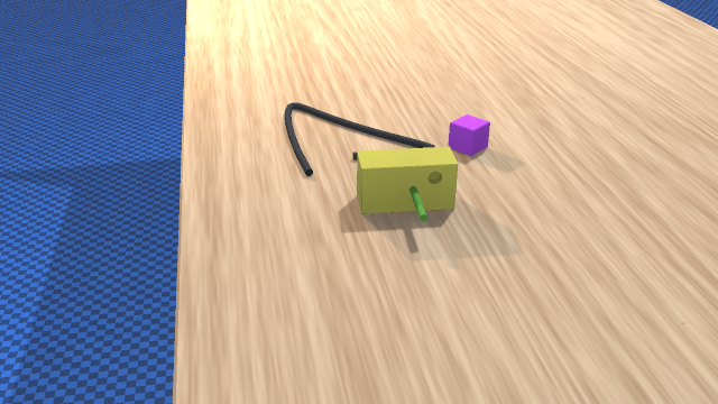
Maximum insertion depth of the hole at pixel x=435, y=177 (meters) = 0.007 m
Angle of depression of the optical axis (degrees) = 30 degrees
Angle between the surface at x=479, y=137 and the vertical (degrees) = 0 degrees
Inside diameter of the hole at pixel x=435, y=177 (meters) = 0.011 m
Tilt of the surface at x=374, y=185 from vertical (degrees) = 0 degrees
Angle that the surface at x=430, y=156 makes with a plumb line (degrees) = 90 degrees
